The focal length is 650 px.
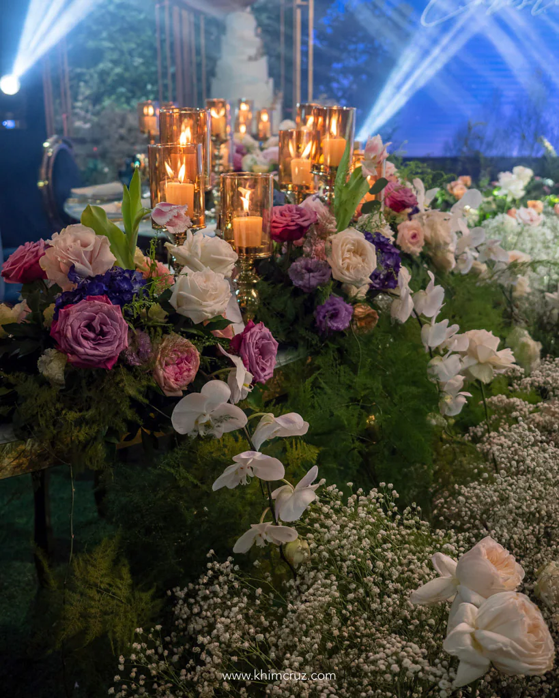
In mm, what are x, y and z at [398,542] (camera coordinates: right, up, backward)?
(183, -298, -1001)

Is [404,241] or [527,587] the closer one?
[527,587]

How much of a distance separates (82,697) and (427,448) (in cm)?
81

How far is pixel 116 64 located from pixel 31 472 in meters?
5.91

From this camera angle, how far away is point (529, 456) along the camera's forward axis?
1167 millimetres

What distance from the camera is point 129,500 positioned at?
1.08 metres

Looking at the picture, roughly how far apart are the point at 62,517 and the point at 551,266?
76.6 inches

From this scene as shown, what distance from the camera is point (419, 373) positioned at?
1.38 meters

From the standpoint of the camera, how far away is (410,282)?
1.64 m

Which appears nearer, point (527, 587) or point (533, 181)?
point (527, 587)

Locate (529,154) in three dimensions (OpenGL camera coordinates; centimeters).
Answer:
(212, 165, -551)

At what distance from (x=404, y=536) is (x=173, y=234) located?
2.17ft

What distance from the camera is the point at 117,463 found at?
3.63 ft

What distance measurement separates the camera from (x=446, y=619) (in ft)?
2.77

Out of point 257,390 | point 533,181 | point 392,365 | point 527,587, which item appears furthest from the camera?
point 533,181

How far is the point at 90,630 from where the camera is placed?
3.11 ft

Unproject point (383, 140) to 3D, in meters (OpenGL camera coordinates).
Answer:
(1.00, 1.99, -6.21)

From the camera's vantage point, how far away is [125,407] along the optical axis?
38.1 inches

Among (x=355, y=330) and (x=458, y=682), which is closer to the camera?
(x=458, y=682)

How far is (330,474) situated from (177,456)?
0.33 meters

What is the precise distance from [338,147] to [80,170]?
489cm

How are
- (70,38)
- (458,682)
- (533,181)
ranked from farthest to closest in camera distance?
(70,38), (533,181), (458,682)

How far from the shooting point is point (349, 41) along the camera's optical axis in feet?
21.5
